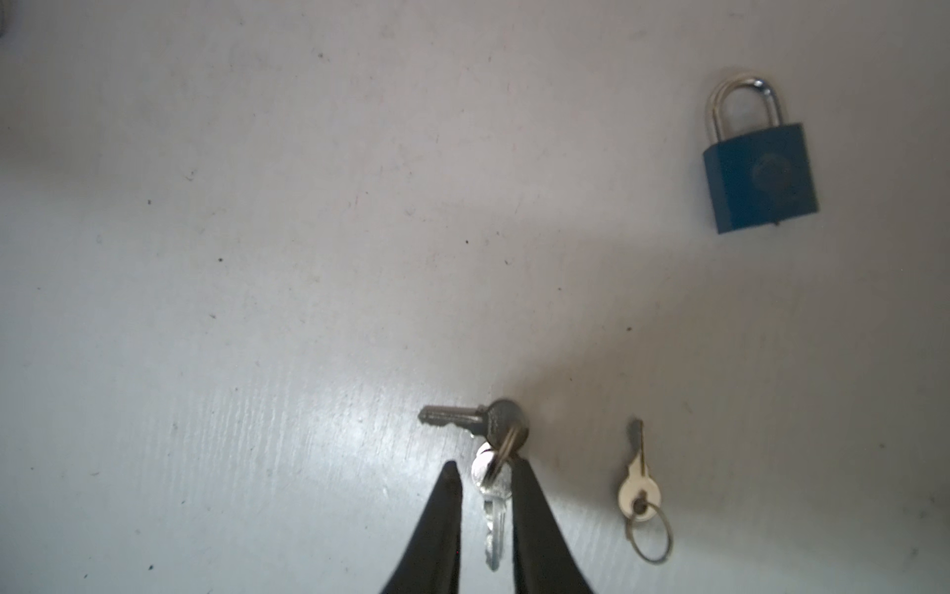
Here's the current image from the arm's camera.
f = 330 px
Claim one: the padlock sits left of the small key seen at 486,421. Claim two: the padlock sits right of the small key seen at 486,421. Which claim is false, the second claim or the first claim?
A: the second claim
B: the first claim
B: the first claim
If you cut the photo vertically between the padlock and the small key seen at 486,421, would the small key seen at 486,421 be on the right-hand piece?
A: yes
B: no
B: no
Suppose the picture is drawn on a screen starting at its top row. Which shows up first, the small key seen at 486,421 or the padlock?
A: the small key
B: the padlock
B: the padlock
